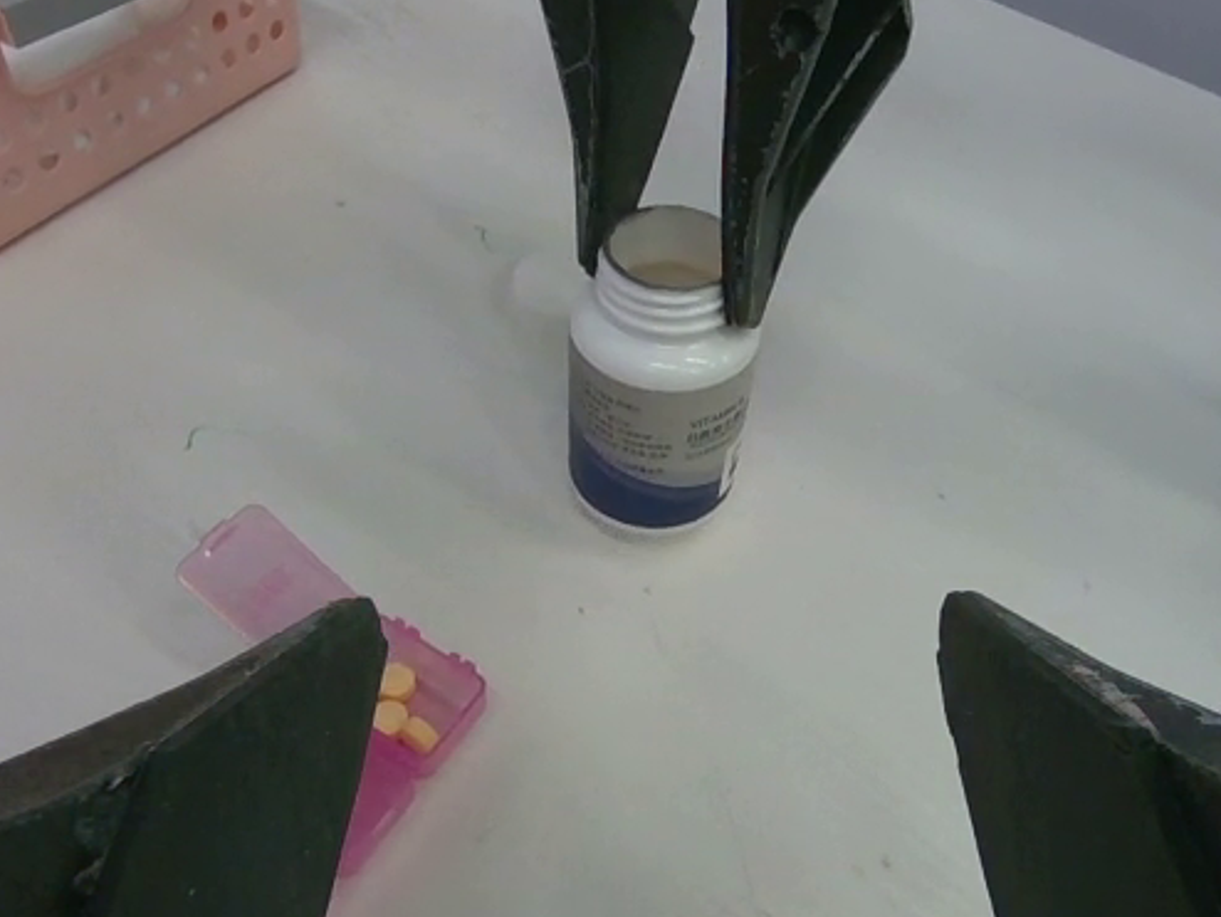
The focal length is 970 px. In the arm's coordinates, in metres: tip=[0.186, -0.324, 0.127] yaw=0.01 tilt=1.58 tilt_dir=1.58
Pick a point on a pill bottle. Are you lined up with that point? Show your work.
Pill bottle: at (661, 369)
Where the gripper would land, going straight down: (616, 870)
Error right in the picture ≈ 0.003 m
Error up in the picture ≈ 0.091 m
Picture right, in the arm's axes = (cos(yaw), sin(yaw)) = (cos(0.01), sin(0.01)) = (1.000, 0.010)
Picture up, in the arm's axes = (-sin(yaw), cos(yaw)) = (-0.010, 1.000)
Move = error right × picture right + error up × picture up = 0.003 × (1.000, 0.010) + 0.091 × (-0.010, 1.000) = (0.002, 0.091) m
New position = tip + move = (0.186, -0.324) + (0.002, 0.091) = (0.188, -0.233) m
Distance to move = √(0.002² + 0.091²) = 0.091 m
Lined up (within 0.02 m)? 0.091 ≥ 0.02, so no
